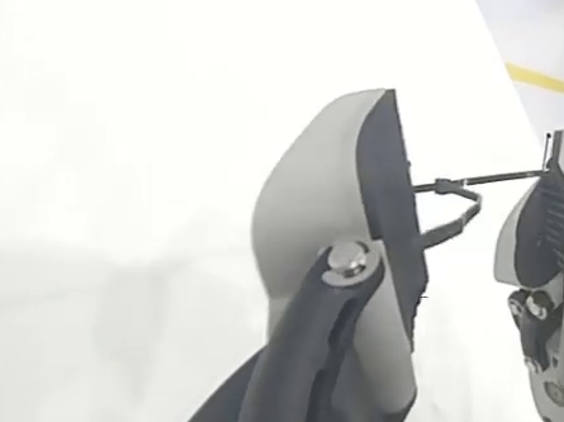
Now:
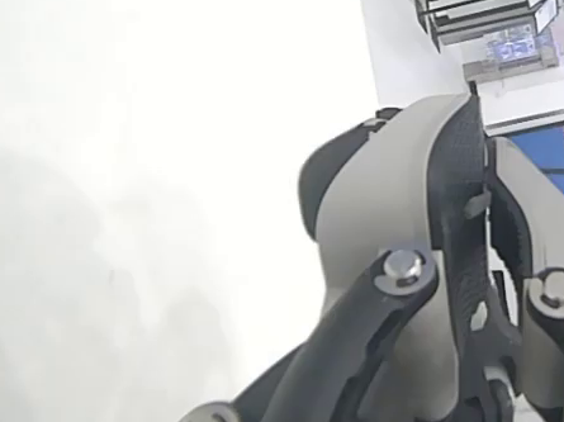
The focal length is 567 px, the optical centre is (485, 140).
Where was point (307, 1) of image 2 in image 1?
out of view
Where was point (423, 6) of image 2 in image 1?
out of view
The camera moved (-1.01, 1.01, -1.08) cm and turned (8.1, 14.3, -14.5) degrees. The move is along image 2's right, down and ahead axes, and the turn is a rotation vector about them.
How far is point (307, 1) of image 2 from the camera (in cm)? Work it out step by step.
In image 1: out of view, so can't triangulate
Depth ≈ 54.0 cm
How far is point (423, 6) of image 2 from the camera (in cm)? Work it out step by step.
In image 1: out of view, so can't triangulate
Depth ≈ 379.3 cm
